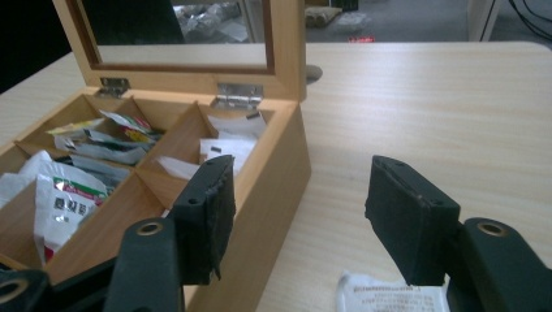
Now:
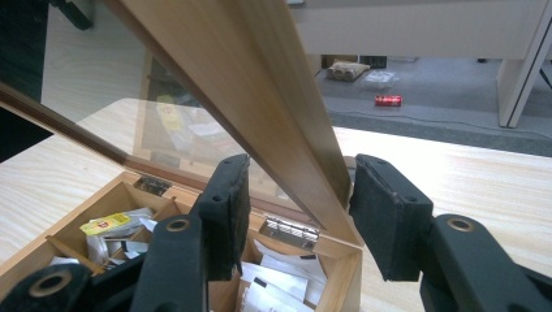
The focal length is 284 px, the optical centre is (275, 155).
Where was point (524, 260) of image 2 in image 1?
[452, 120]
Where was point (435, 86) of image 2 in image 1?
[407, 23]
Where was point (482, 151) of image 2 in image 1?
[428, 45]
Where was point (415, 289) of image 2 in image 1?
[360, 153]
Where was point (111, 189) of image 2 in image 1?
[72, 100]
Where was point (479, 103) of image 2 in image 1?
[450, 35]
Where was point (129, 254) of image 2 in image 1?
[93, 138]
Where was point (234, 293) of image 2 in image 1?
hidden
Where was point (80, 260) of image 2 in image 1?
[48, 150]
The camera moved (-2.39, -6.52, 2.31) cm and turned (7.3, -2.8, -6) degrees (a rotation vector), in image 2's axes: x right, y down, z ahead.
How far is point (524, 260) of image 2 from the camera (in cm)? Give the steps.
Same point in image 1: (452, 120)
Lens distortion: small
Without the rotation = (452, 120) rotated by (-7.3, 2.8, 6) degrees = (472, 176)
Disparity in y = 176 − 260 = -84 px
Pixels from centre = 176 − 155 = 21 px
Depth = (focal length × move down − pixels from centre × move ahead) / disparity = (284 × (-6.52) − 21 × 2.31) / (-84) = (-1851.68 − 48.51) / (-84) = -1900.19 / (-84) = 22.6 cm
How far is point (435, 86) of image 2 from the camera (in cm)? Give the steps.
Same point in image 1: (407, 23)
Lens distortion: small
Without the rotation = (407, 23) rotated by (-7.3, 2.8, 6) degrees = (429, 77)
Disparity in y = 77 − 86 = -9 px, too small to triangulate
Depth ≈ 169.0 cm
